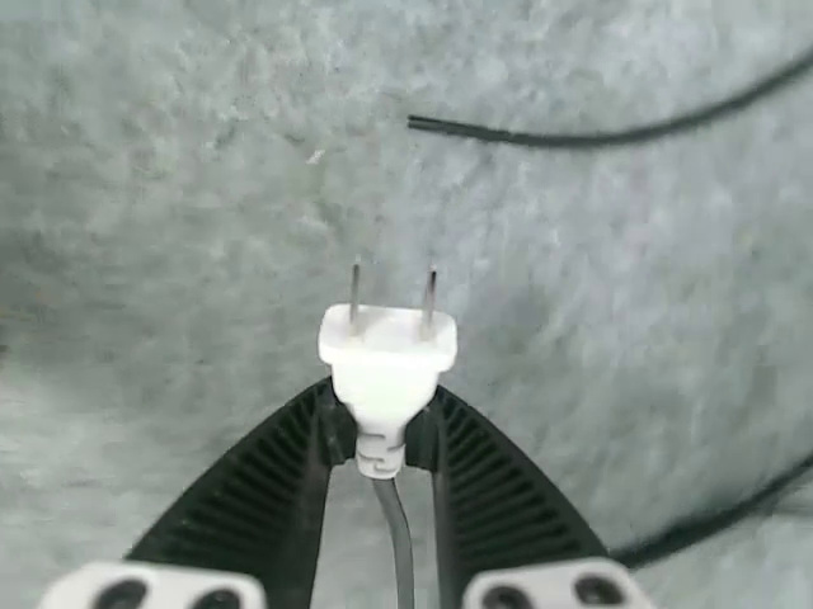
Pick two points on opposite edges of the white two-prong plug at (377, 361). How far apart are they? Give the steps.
Physical span ≈ 2.4 cm
Endpoints: (319, 333), (434, 390)
Apparent span = sqrt((434 - 319)^2 + (390 - 333)^2) = 128 px
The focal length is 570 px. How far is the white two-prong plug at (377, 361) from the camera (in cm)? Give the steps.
Distance from the camera = focal length * physical span / apparent span = 570 * 2.4 / 128 = 10.7 cm
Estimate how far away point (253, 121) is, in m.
0.158
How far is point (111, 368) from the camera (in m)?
0.192
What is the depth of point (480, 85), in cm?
15.0
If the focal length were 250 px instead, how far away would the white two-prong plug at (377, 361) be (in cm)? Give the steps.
Distance from the camera = focal length * physical span / apparent span = 250 * 2.4 / 128 = 4.7 cm
